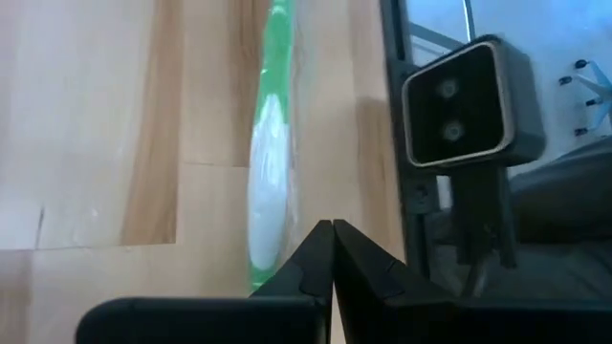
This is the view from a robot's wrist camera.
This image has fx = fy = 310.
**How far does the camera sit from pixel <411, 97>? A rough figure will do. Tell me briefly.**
The depth is 14 centimetres.

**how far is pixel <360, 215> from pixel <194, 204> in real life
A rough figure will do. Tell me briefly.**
It's about 7 centimetres.

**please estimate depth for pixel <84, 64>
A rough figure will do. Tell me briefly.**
Roughly 9 centimetres from the viewpoint.

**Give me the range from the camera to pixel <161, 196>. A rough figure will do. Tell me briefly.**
10 centimetres or so.

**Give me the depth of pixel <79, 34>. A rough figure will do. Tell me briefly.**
About 9 centimetres from the camera.

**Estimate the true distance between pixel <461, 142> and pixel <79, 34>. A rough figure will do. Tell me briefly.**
Just about 14 centimetres.

